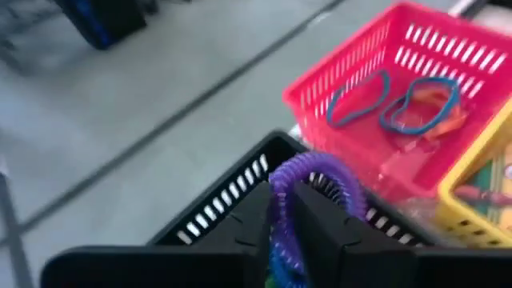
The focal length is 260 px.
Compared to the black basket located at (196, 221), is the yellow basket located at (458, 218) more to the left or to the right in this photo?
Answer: right
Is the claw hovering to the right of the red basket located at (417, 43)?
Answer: No
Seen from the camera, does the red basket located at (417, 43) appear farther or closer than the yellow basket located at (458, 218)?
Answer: farther
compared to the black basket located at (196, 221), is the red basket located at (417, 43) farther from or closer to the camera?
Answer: farther
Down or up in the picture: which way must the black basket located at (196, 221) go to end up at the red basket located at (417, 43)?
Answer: up
